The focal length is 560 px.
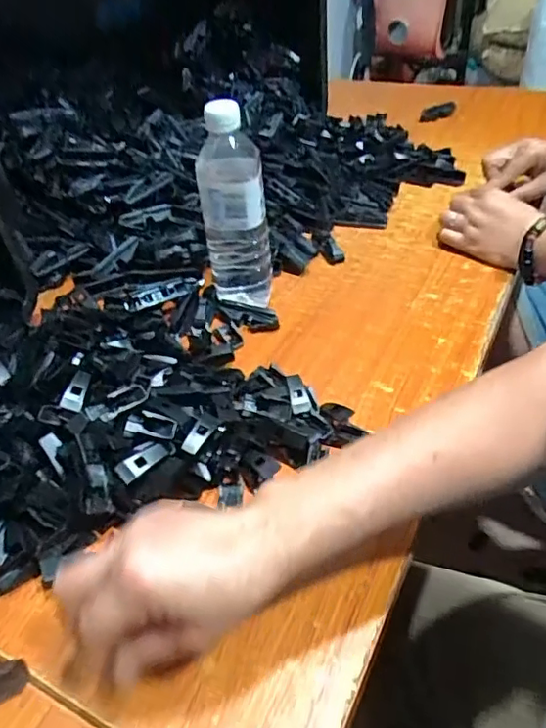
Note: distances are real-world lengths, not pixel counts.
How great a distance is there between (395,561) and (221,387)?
215mm

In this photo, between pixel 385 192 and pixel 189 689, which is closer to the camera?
pixel 189 689

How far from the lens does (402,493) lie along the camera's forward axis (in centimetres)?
32.1

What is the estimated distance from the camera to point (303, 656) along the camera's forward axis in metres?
0.352

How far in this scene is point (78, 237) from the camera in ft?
2.383

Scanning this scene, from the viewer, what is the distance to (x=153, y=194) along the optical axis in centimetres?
71.8

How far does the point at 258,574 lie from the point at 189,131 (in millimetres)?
751

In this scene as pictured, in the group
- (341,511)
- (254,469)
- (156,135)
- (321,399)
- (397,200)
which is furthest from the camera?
(156,135)

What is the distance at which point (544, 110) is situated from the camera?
1149 millimetres

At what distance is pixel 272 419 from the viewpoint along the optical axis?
0.481m

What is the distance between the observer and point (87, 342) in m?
0.555

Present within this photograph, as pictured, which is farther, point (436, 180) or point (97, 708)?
point (436, 180)

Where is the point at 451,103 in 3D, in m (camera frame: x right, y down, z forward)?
(0.331, -0.484, 1.047)

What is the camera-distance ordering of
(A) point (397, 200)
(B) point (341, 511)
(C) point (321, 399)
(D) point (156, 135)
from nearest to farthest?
(B) point (341, 511) < (C) point (321, 399) < (A) point (397, 200) < (D) point (156, 135)

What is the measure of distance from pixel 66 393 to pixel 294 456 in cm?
20.4

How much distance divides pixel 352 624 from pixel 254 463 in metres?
0.141

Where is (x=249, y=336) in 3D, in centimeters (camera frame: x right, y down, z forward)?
(-2.6, -3.0, 60.1)

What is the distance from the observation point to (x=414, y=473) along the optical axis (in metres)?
0.324

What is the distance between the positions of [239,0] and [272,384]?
0.771m

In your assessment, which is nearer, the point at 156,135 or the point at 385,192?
the point at 385,192

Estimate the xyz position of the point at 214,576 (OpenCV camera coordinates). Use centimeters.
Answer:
(-3.1, 11.3, 30.0)

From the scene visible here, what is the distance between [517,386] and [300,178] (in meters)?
0.571

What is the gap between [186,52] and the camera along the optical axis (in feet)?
3.391
